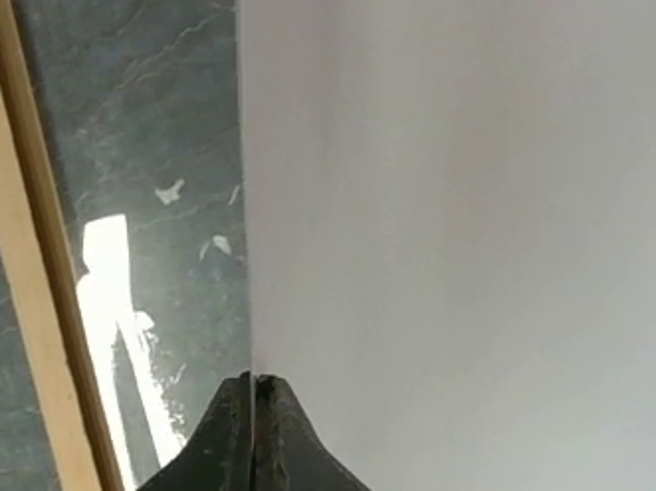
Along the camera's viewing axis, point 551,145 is 27 cm out.
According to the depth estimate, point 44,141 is 30 cm from the camera.
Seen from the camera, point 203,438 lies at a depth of 11 cm.
